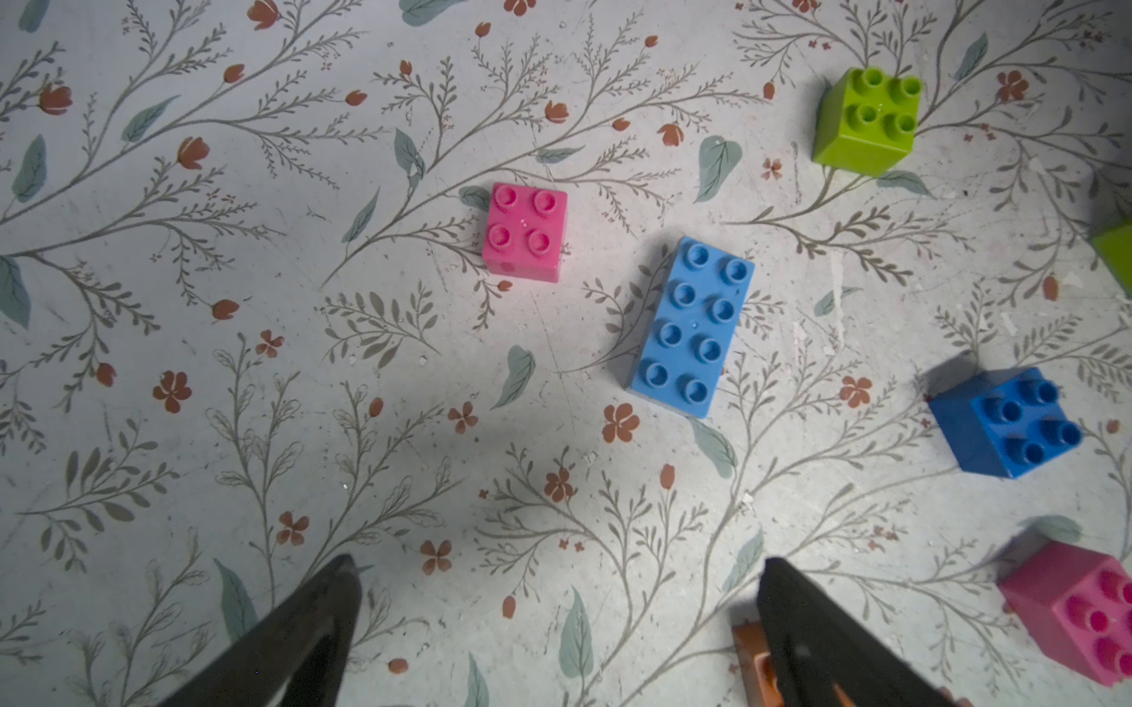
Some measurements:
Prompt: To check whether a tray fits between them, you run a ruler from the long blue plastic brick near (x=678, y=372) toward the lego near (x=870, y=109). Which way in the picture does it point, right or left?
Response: Right.

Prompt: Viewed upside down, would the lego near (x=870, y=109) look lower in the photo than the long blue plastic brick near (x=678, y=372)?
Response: Yes.

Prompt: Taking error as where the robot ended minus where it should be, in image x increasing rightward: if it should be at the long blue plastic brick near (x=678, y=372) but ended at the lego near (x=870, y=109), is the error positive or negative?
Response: Positive.

